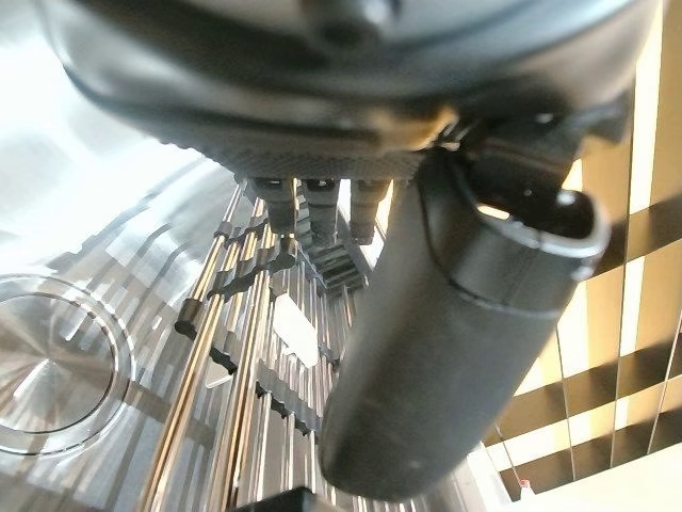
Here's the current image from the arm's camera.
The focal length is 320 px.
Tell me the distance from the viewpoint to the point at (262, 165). 7.4 centimetres.
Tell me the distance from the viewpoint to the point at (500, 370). 6.0 centimetres.
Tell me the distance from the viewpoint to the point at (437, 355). 6.0 centimetres.
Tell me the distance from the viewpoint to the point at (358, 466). 8.0 centimetres.
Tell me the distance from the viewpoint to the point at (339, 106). 5.1 centimetres.
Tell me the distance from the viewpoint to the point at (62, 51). 4.5 centimetres.
